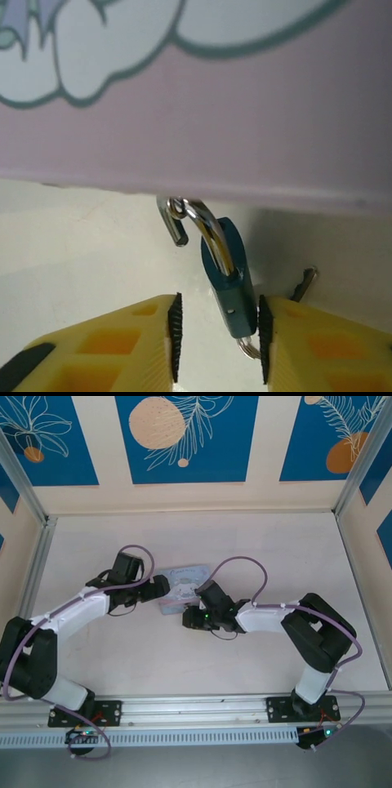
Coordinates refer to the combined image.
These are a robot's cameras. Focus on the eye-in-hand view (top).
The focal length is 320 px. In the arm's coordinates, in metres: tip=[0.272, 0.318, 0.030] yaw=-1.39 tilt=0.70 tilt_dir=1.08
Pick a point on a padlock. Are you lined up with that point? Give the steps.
Padlock: at (230, 286)
Spot straight below the gripper: (221, 310)
Error right in the picture: about 0.008 m
Error up in the picture: about 0.011 m
Picture right, in the arm's axes = (cos(yaw), sin(yaw)) = (cos(-1.39), sin(-1.39)) = (0.180, -0.984)
Picture up, in the arm's axes = (-sin(yaw), cos(yaw)) = (0.984, 0.180)
Move = error right * picture right + error up * picture up = 0.008 * (0.180, -0.984) + 0.011 * (0.984, 0.180) = (0.012, -0.006) m
Target = tip + move = (0.272, 0.318) + (0.012, -0.006) = (0.284, 0.312) m
Length of the move = sqrt(0.012^2 + (-0.006)^2) = 0.013 m
Lined up (within 0.02 m)? 0.013 < 0.02, so yes
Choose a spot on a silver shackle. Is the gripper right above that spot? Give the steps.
Silver shackle: at (211, 233)
Spot straight below the gripper: (221, 310)
Error right in the picture: about 0.007 m (measured parallel to the ground, though from here the point appears left of the landing spot)
Error up in the picture: about 0.026 m
Picture right, in the arm's axes = (cos(yaw), sin(yaw)) = (cos(-1.39), sin(-1.39)) = (0.180, -0.984)
Picture up, in the arm's axes = (-sin(yaw), cos(yaw)) = (0.984, 0.180)
Move = error right * picture right + error up * picture up = 0.007 * (0.180, -0.984) + 0.026 * (0.984, 0.180) = (0.027, -0.002) m
Target = tip + move = (0.272, 0.318) + (0.027, -0.002) = (0.299, 0.316) m
Length of the move = sqrt(0.027^2 + (-0.002)^2) = 0.027 m
Lined up (within 0.02 m)? 0.027 >= 0.02, so no
